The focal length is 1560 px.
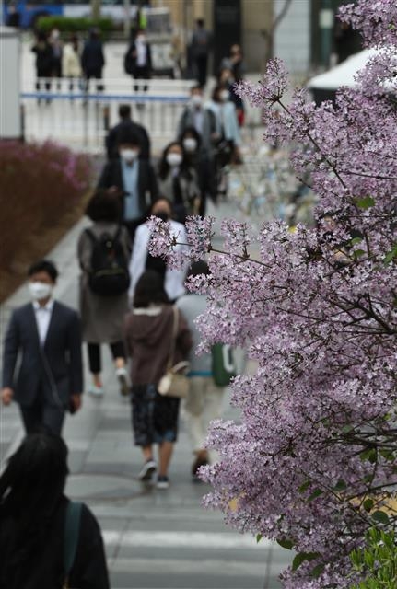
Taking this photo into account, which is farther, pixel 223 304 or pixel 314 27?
pixel 314 27

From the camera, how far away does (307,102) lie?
332 cm

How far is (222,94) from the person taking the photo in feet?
82.5

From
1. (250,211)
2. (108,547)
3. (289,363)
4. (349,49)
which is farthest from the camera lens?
(349,49)

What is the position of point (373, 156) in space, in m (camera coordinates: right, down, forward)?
(0.36, -0.29, 3.23)

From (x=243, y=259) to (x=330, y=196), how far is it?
0.82 feet

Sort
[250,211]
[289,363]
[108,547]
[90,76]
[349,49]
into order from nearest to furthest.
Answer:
[289,363], [108,547], [250,211], [349,49], [90,76]

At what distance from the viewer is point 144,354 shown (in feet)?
35.6

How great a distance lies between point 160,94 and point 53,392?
18975mm

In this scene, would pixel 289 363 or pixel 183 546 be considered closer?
pixel 289 363

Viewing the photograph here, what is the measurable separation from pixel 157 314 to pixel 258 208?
9663mm

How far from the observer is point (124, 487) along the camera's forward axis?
11.3 metres

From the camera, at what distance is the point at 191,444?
1223cm

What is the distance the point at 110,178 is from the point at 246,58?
103 ft

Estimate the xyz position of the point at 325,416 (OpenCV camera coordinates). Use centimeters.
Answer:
(27, 26, 330)

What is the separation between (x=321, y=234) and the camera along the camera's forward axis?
3223mm

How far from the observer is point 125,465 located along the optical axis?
1185cm

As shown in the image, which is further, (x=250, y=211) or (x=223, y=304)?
(x=250, y=211)

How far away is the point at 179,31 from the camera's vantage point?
53750 mm

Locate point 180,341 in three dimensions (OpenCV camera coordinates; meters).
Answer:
(-0.13, 0.33, 10.75)

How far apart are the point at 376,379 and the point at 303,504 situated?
372 millimetres

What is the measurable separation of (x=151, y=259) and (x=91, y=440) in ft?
5.18

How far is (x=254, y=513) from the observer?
340 cm
